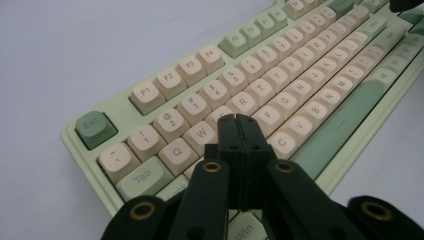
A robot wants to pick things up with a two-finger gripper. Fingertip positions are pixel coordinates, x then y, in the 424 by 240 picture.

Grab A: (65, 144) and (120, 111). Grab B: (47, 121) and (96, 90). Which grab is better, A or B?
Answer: A

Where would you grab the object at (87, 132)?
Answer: [[65, 150], [124, 112]]

